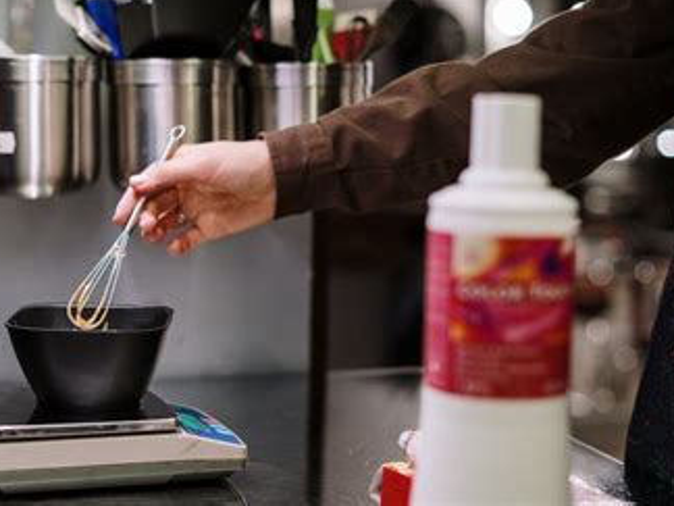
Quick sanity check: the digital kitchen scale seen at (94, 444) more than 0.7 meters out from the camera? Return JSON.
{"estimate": true}
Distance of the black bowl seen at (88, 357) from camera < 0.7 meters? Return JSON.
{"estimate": false}
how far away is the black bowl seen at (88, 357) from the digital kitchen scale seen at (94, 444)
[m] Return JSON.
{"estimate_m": 0.07}
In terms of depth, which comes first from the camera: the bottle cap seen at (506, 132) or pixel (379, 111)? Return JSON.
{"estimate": "bottle cap seen at (506, 132)"}
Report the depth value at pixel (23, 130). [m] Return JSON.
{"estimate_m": 1.89}
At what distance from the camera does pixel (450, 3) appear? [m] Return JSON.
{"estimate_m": 2.23}
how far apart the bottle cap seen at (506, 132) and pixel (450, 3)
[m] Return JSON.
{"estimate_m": 1.01}
